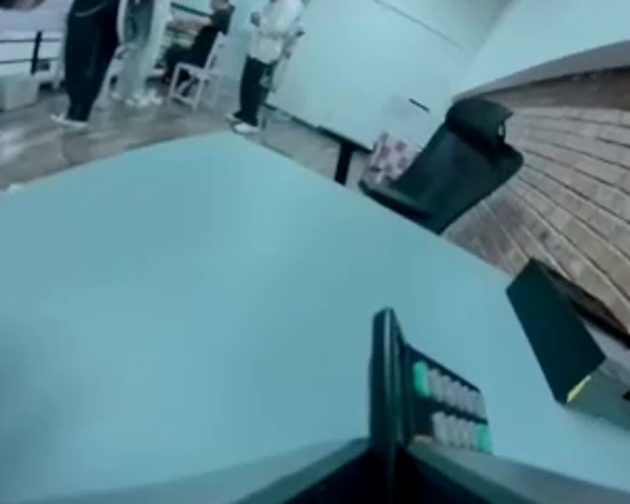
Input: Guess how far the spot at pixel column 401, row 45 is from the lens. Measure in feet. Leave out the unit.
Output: 11.9
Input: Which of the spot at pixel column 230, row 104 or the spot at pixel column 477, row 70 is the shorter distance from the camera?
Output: spot at pixel column 477, row 70
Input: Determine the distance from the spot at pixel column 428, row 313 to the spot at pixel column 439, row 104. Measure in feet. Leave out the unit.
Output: 13.9
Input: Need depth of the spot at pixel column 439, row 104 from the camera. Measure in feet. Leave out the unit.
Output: 12.3
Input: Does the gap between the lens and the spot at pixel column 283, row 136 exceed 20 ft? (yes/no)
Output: No.
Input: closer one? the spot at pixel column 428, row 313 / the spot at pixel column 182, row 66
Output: spot at pixel column 428, row 313
